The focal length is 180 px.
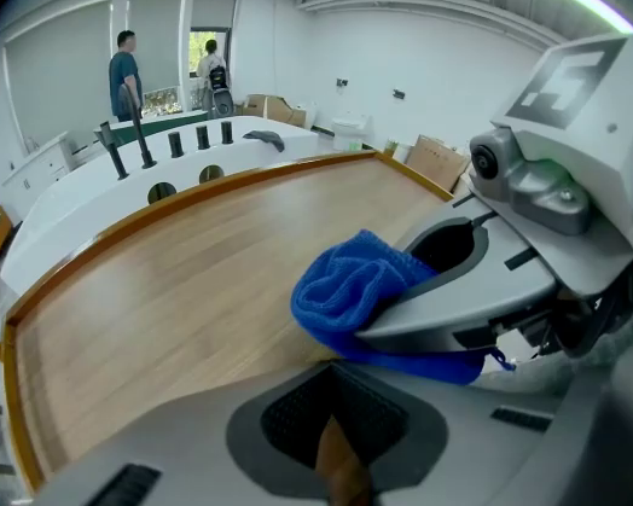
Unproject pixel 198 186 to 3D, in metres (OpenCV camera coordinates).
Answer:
(-0.130, -0.075, 0.183)

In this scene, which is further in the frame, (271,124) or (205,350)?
(271,124)

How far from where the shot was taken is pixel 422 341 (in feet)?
0.286

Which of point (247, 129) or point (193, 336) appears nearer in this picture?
point (193, 336)

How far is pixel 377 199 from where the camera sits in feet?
0.832

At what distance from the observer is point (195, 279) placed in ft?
0.427

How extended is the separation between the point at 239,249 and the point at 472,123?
11.030 ft

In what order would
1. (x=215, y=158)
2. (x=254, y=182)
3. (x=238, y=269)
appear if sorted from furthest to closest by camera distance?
(x=215, y=158), (x=254, y=182), (x=238, y=269)

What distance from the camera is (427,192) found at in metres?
0.317

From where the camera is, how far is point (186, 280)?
12.8 cm

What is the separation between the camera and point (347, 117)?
9.348 feet

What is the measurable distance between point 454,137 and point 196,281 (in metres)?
3.384

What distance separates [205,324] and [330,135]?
4.092 m

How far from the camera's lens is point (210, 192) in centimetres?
19.0

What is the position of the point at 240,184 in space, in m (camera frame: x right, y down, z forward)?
(-0.091, -0.084, 0.211)

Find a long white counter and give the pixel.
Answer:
(77, 191)

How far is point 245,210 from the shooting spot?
0.189 meters

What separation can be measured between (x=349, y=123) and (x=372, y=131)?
24.39 inches
